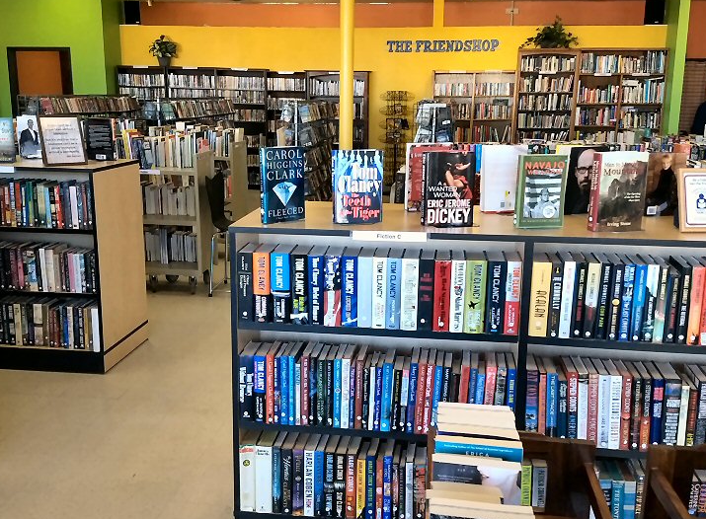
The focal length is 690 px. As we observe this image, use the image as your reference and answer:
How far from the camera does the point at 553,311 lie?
2438 mm

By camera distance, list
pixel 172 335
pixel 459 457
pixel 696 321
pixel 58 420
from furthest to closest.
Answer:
pixel 172 335 > pixel 58 420 > pixel 696 321 > pixel 459 457

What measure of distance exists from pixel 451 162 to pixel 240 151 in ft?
18.7

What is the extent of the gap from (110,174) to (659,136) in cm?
724

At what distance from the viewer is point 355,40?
12.5m

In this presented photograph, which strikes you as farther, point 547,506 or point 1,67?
point 1,67

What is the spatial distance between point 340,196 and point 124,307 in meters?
2.77

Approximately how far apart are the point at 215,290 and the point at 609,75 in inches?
325

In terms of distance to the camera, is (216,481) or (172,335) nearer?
(216,481)

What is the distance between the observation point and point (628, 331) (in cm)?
241

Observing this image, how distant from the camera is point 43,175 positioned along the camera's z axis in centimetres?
459

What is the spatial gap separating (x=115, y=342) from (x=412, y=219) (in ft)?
9.20

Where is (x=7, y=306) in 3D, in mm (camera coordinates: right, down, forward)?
(-2285, 310, 4539)

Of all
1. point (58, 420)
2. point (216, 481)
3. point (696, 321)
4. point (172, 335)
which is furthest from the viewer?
point (172, 335)

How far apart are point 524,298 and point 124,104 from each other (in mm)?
10892

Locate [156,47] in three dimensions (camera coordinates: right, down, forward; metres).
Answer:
(-3.53, -3.80, 12.35)

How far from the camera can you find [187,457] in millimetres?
3510

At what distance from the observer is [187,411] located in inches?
158

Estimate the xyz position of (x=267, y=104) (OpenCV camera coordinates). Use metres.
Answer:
(-1.58, -2.85, 12.66)

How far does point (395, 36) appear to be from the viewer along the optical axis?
486 inches

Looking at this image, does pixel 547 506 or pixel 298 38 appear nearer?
pixel 547 506

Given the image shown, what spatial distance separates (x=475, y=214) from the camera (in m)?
2.76

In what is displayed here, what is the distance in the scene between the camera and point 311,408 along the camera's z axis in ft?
8.67
